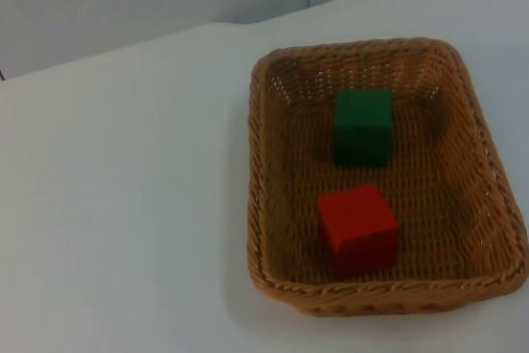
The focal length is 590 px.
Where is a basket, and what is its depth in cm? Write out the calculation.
Pixel: (464, 247)
Edges: (249, 183), (504, 171)
Apparent span = √((504 − 249)² + (183 − 171)²) = 255 px
True span ≈ 19.7 cm
Distance from the camera = focal length × true span ÷ apparent span = 590 × 19.7 ÷ 255 = 45.6 cm
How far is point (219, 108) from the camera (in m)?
0.639
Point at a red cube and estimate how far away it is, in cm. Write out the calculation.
Pixel: (357, 223)
Edges: (350, 189), (368, 271)
Apparent span = √((368 − 350)² + (271 − 189)²) = 84 px
True span ≈ 6.7 cm
Distance from the camera = focal length × true span ÷ apparent span = 590 × 6.7 ÷ 84 = 47.1 cm
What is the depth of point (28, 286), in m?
0.510
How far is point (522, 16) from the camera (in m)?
0.692
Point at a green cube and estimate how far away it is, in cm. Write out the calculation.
Pixel: (362, 117)
Edges: (362, 89), (362, 165)
Apparent span = 165 − 89 = 76 px
True span ≈ 6.8 cm
Distance from the camera = focal length × true span ÷ apparent span = 590 × 6.8 ÷ 76 = 52.8 cm
